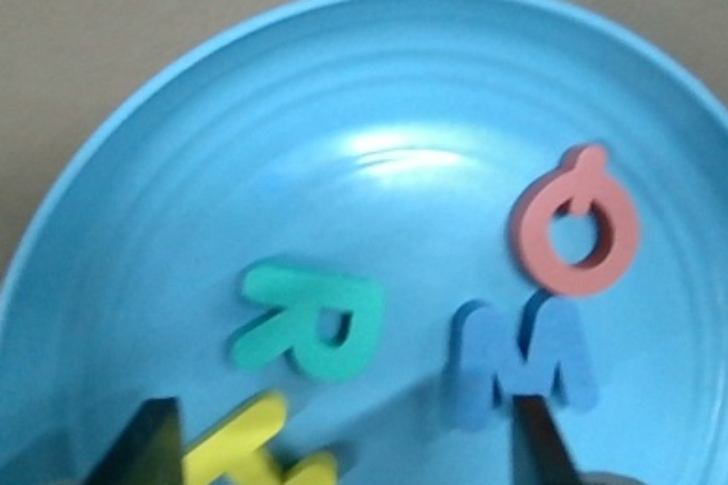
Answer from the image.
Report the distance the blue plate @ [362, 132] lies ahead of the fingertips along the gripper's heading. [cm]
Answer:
2.5 centimeters
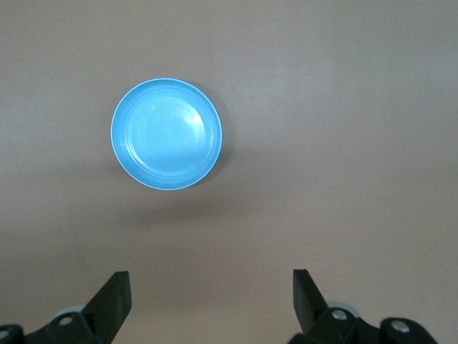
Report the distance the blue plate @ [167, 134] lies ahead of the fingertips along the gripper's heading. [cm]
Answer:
35.9 centimeters
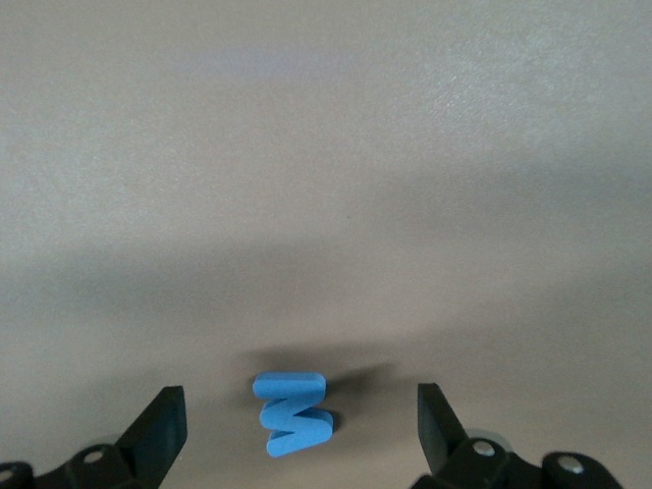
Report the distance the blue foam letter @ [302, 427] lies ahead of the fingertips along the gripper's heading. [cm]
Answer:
1.1 centimeters
